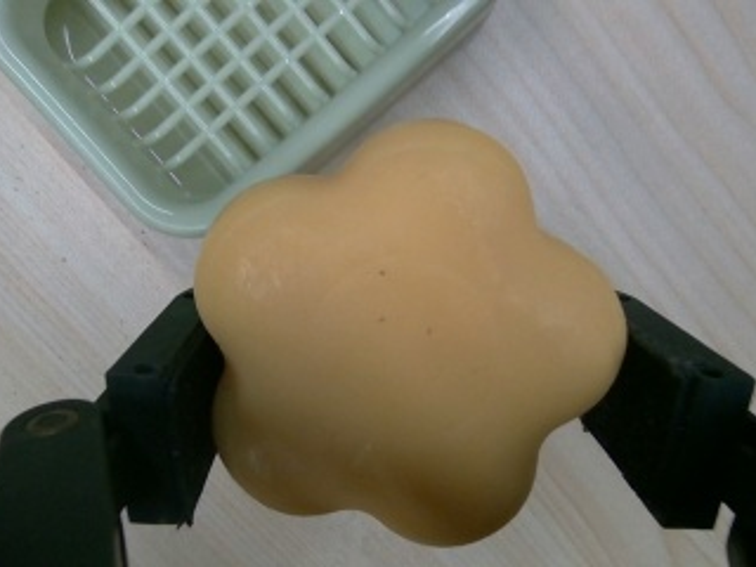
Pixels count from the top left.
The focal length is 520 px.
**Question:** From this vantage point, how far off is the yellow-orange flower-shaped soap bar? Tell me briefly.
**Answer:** 68 millimeters, roughly.

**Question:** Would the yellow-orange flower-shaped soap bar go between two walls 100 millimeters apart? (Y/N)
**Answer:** Y

